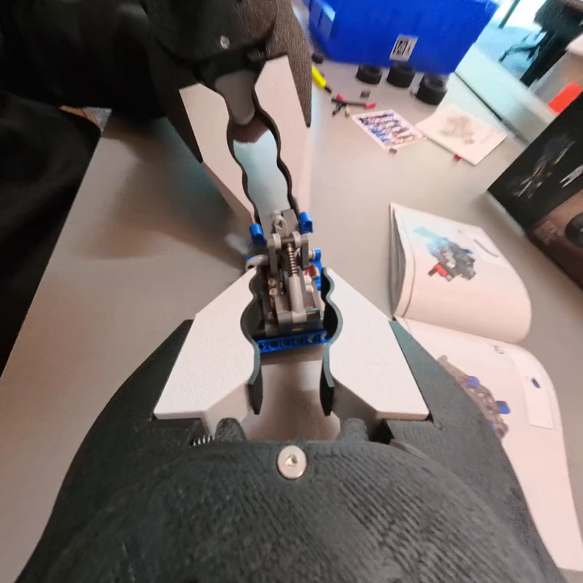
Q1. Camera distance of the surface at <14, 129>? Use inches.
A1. The surface at <14, 129> sits about 7.3 in away.

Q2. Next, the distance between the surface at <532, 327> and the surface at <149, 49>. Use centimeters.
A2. It's about 34.6 cm.

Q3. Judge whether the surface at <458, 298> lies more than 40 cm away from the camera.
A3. No.

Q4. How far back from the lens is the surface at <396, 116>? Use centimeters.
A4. 37.3 cm or so.

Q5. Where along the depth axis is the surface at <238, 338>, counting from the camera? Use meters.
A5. It's roughly 0.084 m from the lens.

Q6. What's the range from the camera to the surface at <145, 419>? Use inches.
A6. Depth: 2.4 in.

